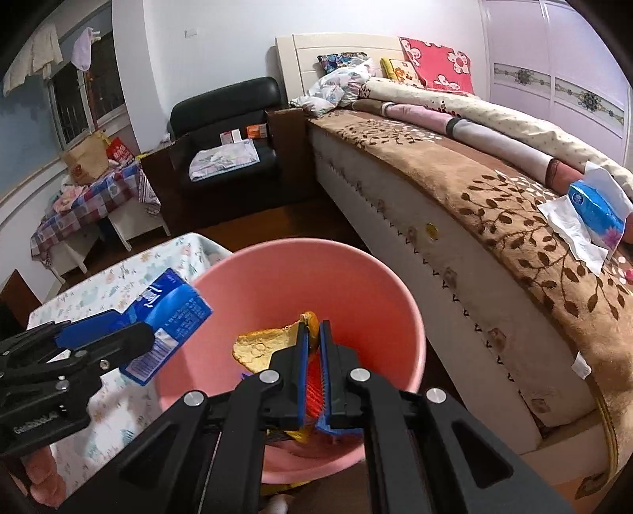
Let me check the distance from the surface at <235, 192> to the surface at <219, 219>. 0.189 m
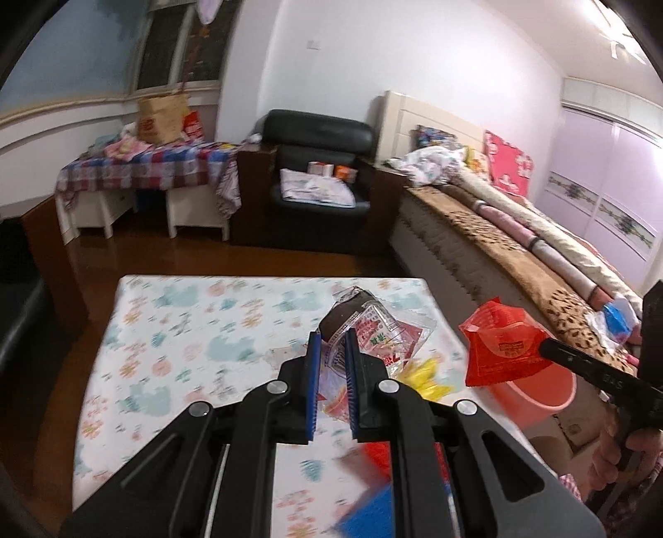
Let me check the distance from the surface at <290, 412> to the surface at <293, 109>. 1.954 m
